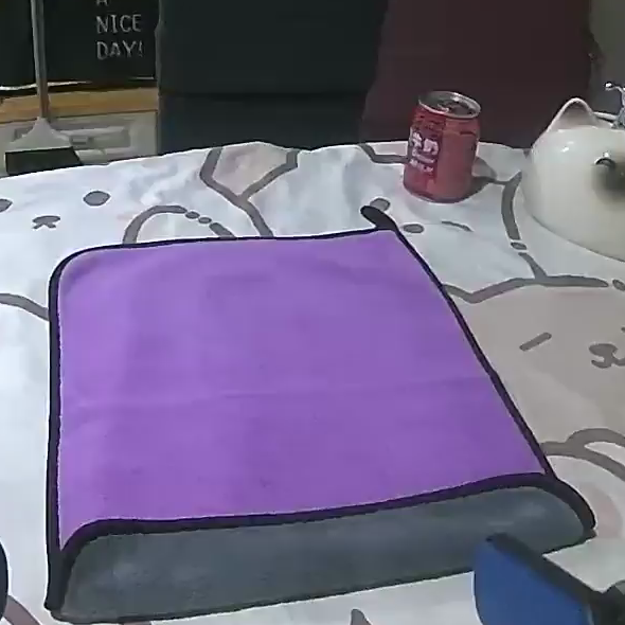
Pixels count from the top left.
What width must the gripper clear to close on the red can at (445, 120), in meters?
roughly 0.063 m
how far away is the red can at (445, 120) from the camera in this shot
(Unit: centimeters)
Close to 66.0 cm.
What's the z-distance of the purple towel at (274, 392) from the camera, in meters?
Around 0.498 m.
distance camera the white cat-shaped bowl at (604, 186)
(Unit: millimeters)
Around 625 mm.
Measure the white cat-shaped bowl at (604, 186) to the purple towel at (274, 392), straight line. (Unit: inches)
I'd say 14.3 in.
